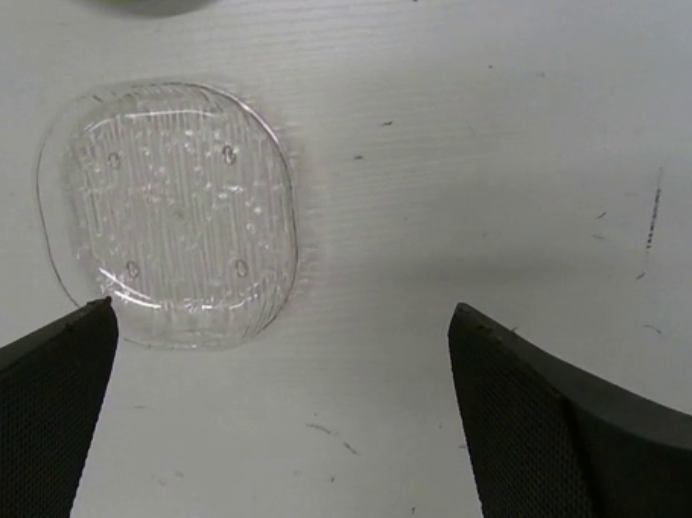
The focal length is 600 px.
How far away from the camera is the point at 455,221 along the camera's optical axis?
0.304m

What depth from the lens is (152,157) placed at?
0.314m

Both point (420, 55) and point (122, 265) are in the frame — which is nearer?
point (420, 55)

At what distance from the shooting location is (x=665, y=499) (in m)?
0.062

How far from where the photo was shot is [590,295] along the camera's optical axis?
0.307 metres

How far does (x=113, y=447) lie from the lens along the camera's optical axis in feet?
1.251

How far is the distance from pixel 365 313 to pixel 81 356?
0.215 m

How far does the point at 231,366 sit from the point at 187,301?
0.047 m

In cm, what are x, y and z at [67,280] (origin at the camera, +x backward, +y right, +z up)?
(-34.5, -16.7, -1.3)

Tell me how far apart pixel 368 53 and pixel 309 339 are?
15.6 cm

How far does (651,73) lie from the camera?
10.68 inches

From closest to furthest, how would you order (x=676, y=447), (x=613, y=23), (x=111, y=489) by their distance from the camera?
(x=676, y=447) → (x=613, y=23) → (x=111, y=489)

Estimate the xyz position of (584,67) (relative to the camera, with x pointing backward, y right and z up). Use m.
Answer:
(-0.274, 0.108, 0.087)

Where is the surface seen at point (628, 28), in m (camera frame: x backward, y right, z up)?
(-0.266, 0.124, 0.102)

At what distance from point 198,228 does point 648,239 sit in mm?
228

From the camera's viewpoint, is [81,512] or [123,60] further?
[81,512]

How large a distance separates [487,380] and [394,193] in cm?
19.3

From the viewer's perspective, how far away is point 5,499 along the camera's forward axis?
9.2 centimetres

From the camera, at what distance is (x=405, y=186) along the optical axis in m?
0.301

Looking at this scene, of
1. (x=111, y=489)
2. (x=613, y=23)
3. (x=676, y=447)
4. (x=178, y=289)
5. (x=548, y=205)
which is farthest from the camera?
(x=111, y=489)

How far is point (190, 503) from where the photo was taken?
38.7cm

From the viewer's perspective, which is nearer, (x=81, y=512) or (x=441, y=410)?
(x=441, y=410)

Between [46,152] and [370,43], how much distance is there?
0.188 meters
